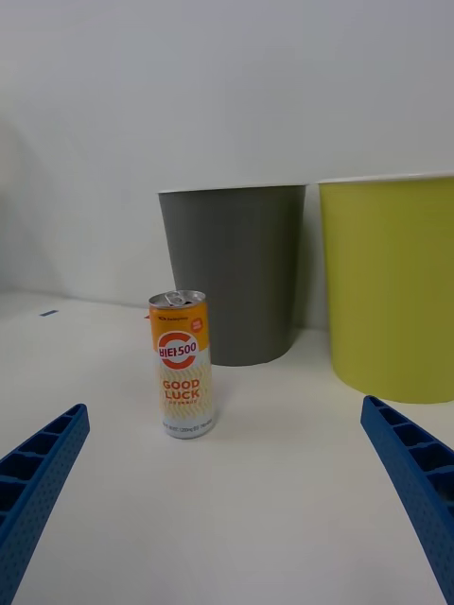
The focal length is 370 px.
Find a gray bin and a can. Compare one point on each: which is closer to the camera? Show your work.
Gray bin: at (235, 274), depth ≈ 45.2 cm
Can: at (183, 365), depth ≈ 32.8 cm
Depths: 32.8 < 45.2
Closer to the camera: can
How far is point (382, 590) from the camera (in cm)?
21.3
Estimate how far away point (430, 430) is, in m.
0.346
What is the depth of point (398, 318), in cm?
36.5
